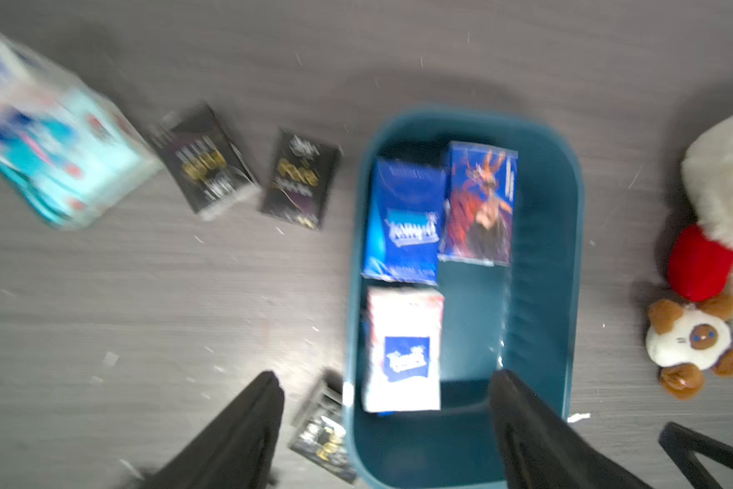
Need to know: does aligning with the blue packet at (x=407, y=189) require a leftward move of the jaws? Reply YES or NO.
NO

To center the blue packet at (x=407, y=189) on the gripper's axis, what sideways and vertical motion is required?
right by 19 millimeters and up by 26 millimeters

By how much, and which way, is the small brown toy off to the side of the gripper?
right by 296 millimeters

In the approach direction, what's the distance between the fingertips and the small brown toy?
132 millimeters

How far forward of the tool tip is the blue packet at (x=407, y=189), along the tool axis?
115 millimeters

